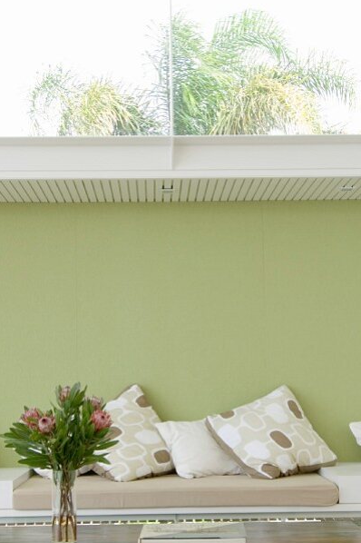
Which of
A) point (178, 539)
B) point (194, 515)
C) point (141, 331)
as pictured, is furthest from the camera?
point (141, 331)

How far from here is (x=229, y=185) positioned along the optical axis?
18.7 ft

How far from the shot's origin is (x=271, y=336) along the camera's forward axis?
6.21 m

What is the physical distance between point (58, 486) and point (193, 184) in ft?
8.64

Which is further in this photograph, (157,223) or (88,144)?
(157,223)

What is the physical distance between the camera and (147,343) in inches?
243

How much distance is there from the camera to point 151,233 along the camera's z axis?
626 centimetres

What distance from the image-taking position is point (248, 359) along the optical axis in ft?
20.3

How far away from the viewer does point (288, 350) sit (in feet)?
20.3

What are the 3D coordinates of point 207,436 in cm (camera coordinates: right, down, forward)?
(17, 102, 574)

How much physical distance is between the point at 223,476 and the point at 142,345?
1.09 m

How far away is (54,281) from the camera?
6190 millimetres

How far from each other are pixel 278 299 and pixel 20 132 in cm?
209

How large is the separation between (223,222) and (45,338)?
1.42m

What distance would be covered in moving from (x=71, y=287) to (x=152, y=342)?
25.8 inches

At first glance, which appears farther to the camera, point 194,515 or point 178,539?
point 194,515

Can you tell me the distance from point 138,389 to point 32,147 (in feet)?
5.61

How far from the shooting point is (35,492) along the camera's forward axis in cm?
509

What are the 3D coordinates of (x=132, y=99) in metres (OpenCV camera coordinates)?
(-0.27, -0.96, 5.25)

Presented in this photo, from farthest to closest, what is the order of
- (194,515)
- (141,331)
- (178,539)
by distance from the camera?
(141,331)
(194,515)
(178,539)

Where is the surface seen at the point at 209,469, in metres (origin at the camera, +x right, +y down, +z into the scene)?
(0.17, 1.19, 5.55)

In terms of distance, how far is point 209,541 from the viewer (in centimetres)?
327
